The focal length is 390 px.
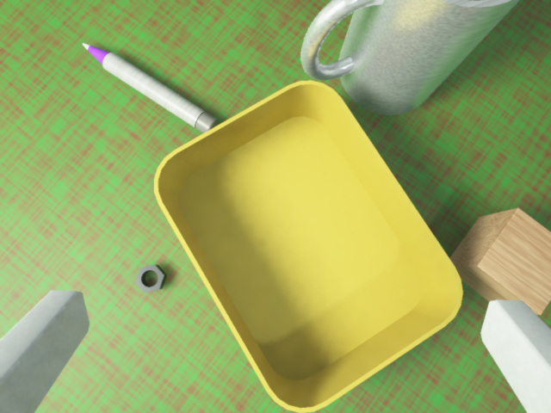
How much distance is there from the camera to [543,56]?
0.28m

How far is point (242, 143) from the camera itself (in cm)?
26.1

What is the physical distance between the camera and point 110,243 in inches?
10.09

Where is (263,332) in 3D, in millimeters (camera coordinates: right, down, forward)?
(-8, 80, 246)

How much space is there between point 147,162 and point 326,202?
0.12m

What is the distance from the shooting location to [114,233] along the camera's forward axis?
257mm

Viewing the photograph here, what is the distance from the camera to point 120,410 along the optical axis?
240mm

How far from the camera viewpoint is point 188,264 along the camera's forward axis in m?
0.26

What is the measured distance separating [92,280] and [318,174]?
0.541 feet

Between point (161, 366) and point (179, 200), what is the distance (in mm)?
106

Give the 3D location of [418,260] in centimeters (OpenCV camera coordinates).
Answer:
(9.0, 3.4, 24.4)

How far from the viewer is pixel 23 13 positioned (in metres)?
0.28

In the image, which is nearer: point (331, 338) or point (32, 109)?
point (331, 338)

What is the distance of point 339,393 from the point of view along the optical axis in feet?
0.64

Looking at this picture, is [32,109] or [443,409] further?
[32,109]

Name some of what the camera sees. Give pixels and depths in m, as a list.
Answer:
- mug [399, 46]: 0.199 m
- nut [142, 278]: 0.247 m
- block [507, 259]: 0.217 m
- bin [306, 244]: 0.256 m
- marker [154, 89]: 0.260 m

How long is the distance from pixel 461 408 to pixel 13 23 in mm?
403
